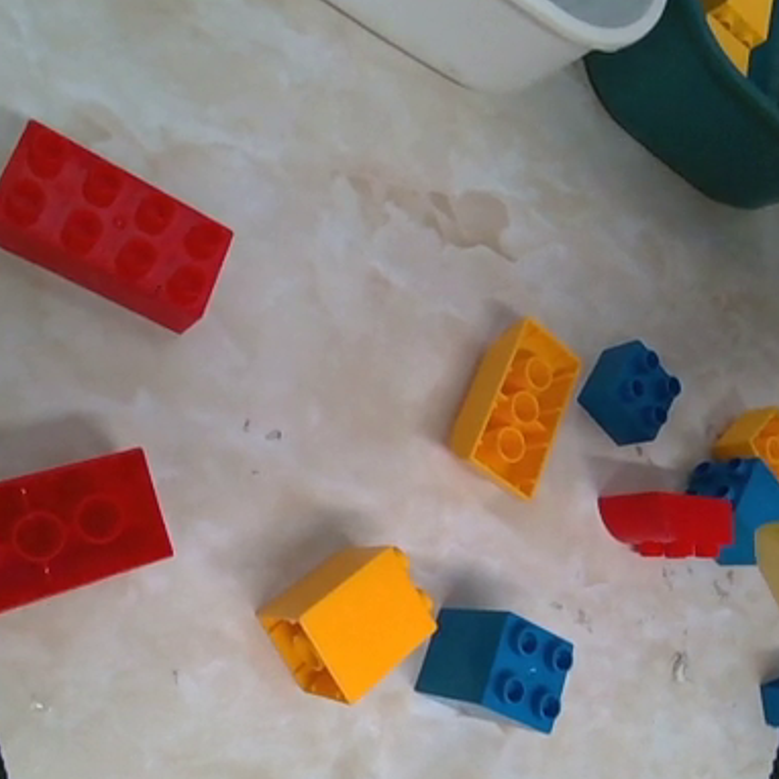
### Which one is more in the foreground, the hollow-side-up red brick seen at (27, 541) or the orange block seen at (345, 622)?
the hollow-side-up red brick

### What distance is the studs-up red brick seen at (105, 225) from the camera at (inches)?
8.9 in

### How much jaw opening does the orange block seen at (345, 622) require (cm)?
5.0 cm

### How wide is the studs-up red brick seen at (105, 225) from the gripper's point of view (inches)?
1.4 in

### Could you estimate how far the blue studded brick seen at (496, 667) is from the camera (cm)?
25.6 cm

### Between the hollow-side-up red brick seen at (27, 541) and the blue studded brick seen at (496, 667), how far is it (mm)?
145 mm

